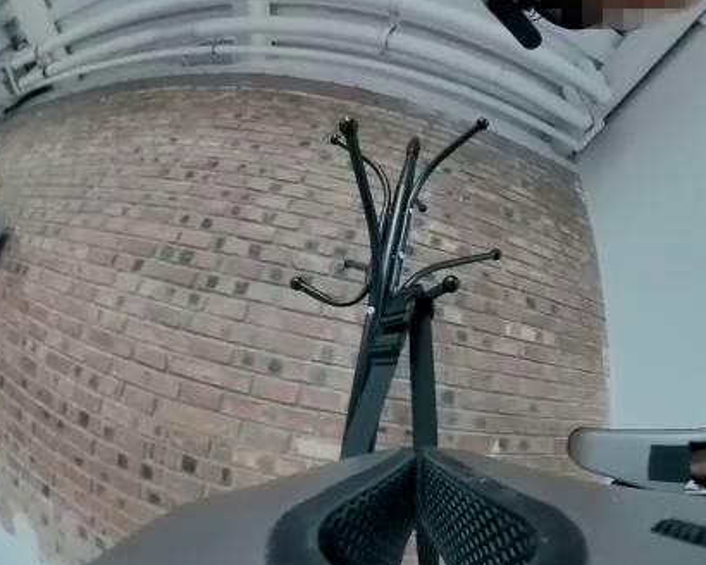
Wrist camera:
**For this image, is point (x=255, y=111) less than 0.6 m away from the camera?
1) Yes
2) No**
2) No

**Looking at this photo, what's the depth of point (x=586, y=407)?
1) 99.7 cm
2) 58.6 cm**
2) 58.6 cm

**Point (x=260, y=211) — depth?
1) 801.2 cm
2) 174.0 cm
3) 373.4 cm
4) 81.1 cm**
4) 81.1 cm

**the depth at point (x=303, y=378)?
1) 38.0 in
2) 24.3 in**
2) 24.3 in

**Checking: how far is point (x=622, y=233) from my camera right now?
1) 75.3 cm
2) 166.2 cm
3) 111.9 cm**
1) 75.3 cm

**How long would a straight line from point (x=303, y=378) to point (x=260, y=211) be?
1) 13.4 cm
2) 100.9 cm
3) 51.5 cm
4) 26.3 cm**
3) 51.5 cm

